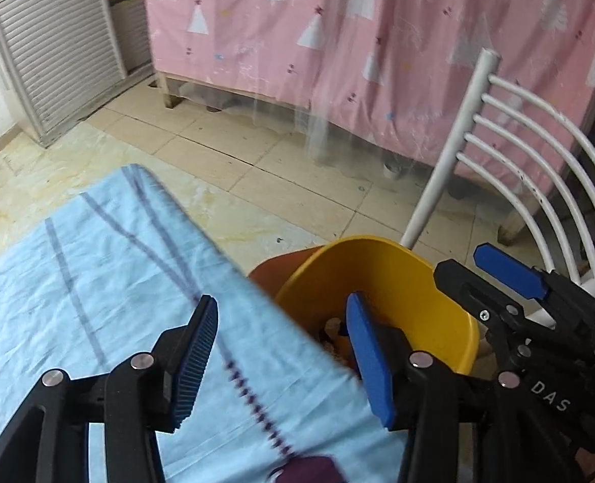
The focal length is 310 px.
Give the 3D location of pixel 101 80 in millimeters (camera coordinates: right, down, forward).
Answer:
(-1297, -1060, 1570)

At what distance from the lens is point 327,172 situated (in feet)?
4.439

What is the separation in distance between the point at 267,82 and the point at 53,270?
3.988 ft

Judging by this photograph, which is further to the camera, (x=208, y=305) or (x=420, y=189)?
(x=420, y=189)

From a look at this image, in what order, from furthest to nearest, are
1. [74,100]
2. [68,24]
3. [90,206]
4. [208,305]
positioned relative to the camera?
[74,100]
[68,24]
[90,206]
[208,305]

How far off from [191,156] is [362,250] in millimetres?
1228

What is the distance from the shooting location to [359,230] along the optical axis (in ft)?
3.911

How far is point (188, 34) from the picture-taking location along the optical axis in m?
1.164

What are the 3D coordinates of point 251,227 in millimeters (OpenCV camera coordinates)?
(-173, -51, 1174)

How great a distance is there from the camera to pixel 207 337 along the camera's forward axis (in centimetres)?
10.4

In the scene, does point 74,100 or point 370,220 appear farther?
point 74,100

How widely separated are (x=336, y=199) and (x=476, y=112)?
35.39 inches

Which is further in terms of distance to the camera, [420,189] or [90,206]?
[420,189]

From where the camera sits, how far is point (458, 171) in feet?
3.356

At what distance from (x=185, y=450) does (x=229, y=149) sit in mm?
1416

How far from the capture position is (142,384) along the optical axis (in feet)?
0.224

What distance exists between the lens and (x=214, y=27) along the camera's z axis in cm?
110.2

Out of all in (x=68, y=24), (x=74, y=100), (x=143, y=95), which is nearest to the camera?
(x=68, y=24)

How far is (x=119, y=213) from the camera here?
242mm

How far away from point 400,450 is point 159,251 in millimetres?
220

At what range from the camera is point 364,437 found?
0.159 m

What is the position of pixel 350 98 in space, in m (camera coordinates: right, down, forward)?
(0.204, -0.529, 1.065)

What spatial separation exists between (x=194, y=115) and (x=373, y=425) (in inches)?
68.50
